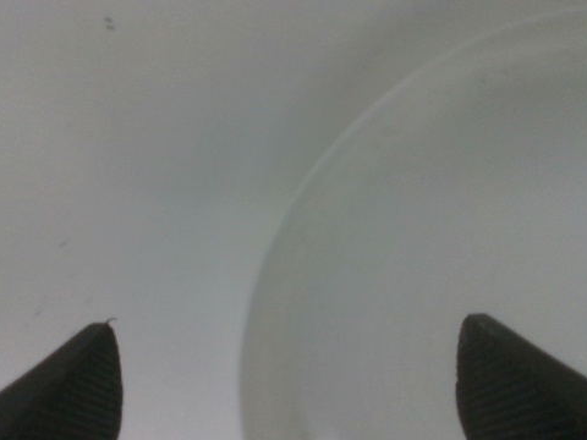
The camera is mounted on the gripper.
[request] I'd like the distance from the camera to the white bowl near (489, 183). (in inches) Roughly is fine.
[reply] 6 inches
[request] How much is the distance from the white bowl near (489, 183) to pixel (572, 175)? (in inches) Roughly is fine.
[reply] 1 inch
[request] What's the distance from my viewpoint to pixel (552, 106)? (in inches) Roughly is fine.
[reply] 6 inches
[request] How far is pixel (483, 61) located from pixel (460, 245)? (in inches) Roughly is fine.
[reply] 2 inches
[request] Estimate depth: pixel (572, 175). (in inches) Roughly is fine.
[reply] 6 inches
